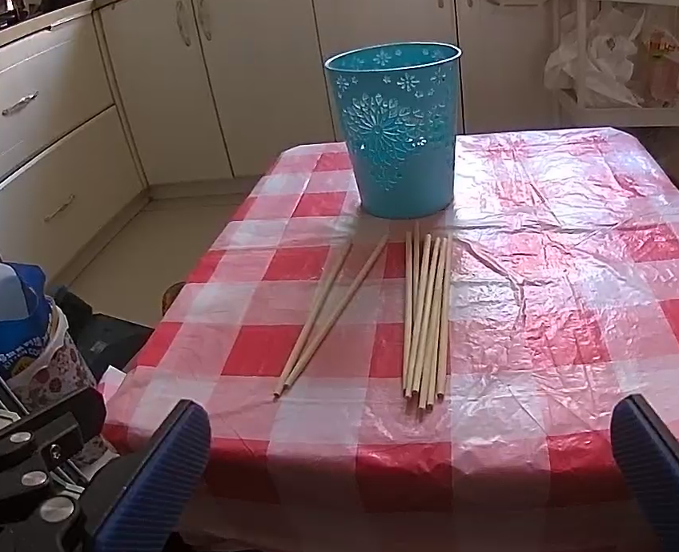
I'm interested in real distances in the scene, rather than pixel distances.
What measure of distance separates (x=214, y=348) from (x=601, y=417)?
0.932 ft

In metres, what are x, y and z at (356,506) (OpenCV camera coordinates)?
(0.007, 0.143, 0.284)

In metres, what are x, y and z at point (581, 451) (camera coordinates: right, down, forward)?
(0.134, 0.101, 0.242)

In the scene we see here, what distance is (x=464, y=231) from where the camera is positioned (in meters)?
0.460

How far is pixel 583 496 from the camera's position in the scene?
0.782 ft

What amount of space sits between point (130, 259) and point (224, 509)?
4.169 ft

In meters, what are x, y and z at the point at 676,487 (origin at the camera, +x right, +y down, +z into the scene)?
(0.065, 0.043, 0.074)

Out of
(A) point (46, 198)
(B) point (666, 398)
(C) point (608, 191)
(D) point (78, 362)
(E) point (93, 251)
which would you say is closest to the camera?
(B) point (666, 398)

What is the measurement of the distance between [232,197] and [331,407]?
1392 mm

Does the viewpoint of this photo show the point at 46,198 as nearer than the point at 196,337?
No

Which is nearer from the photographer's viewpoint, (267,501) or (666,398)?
(666,398)

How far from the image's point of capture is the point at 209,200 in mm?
1635

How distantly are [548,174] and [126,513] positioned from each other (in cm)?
54.8

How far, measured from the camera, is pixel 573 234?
0.420 meters

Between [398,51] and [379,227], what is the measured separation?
0.652ft

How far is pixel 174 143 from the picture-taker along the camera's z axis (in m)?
1.553

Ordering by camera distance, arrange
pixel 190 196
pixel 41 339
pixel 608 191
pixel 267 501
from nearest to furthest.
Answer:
pixel 267 501 → pixel 608 191 → pixel 41 339 → pixel 190 196

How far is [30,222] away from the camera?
118.9 cm

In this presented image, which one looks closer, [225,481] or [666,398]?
[666,398]

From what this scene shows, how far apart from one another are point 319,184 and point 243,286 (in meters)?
0.199

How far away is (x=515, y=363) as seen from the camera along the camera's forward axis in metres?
0.311

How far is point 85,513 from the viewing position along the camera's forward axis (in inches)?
3.02

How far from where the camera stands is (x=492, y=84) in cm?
117.1
